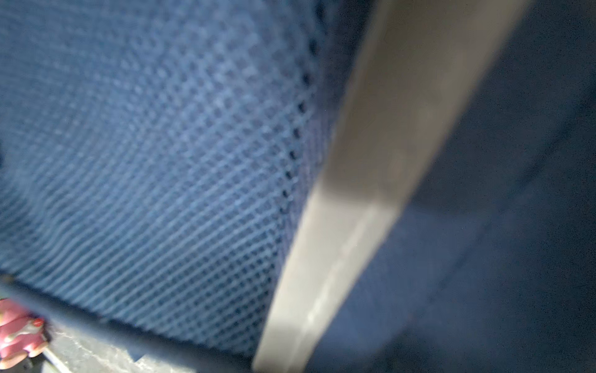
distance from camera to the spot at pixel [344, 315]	68 mm
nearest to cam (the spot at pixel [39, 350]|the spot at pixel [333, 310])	the spot at pixel [333, 310]
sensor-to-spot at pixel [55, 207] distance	59 mm
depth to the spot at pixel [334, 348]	70 mm
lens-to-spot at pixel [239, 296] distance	75 mm
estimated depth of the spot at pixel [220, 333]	73 mm
